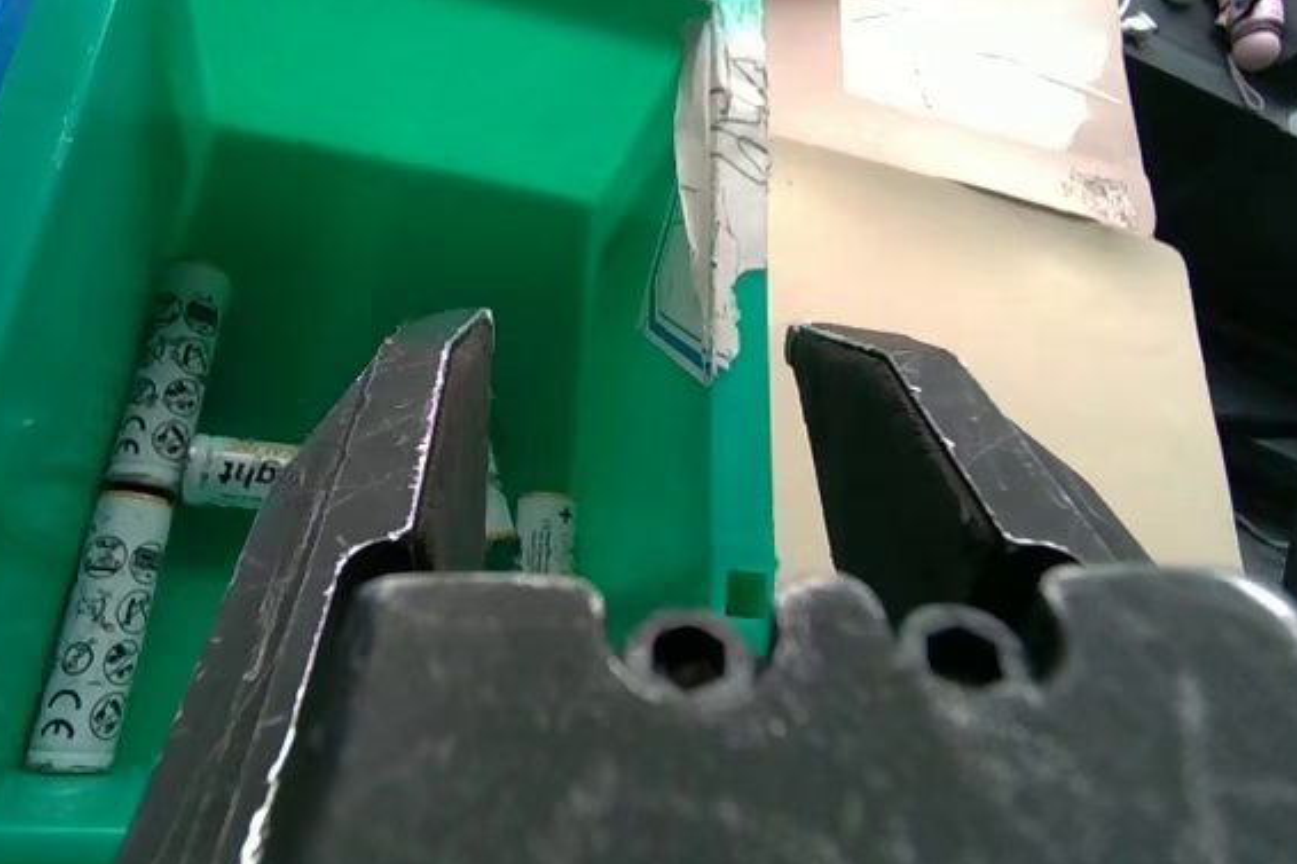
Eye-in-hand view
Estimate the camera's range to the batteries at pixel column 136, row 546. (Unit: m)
0.157 metres.
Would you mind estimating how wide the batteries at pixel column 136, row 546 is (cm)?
1.3 centimetres.
